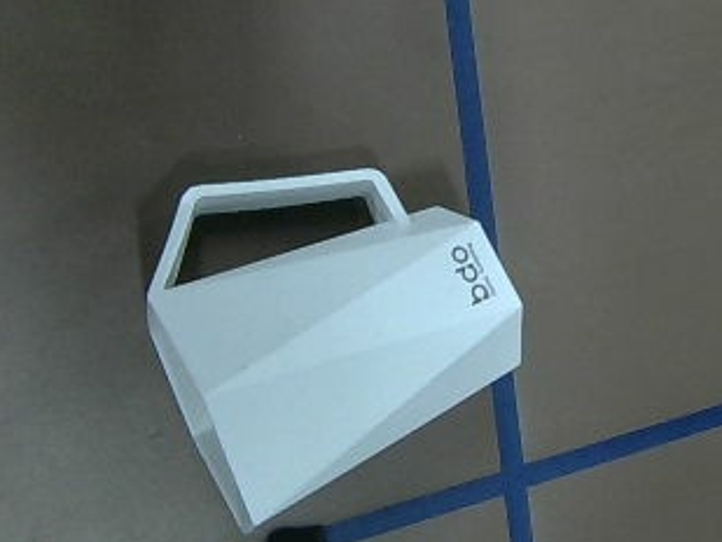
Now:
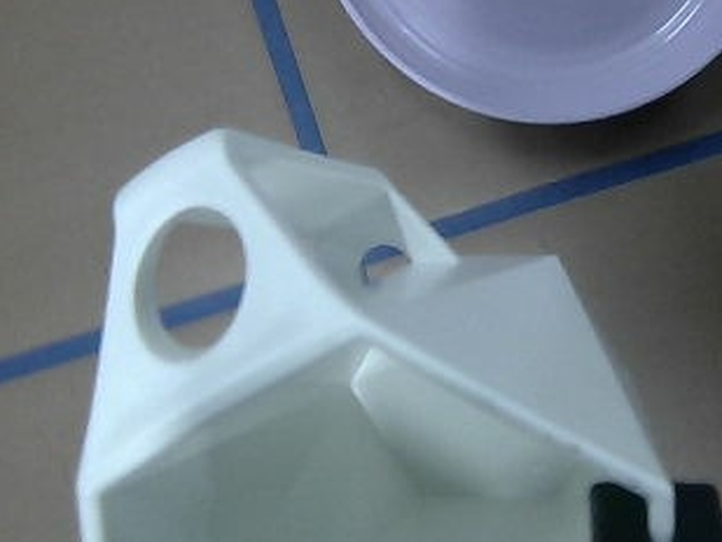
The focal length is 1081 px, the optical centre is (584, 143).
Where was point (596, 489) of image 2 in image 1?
on the gripper
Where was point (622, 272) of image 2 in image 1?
out of view
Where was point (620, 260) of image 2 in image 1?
out of view
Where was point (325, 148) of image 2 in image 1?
out of view
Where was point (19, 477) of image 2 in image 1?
out of view
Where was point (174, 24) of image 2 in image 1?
out of view
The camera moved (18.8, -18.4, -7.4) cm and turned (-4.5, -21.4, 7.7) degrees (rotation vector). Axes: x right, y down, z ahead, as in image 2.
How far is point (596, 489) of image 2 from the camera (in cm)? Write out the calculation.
Match in image 1: it moves with the camera, so can't triangulate
Depth by eye ≈ 15.5 cm
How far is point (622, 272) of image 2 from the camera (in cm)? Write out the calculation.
Match in image 1: out of view, so can't triangulate
Depth by eye ≈ 48.6 cm
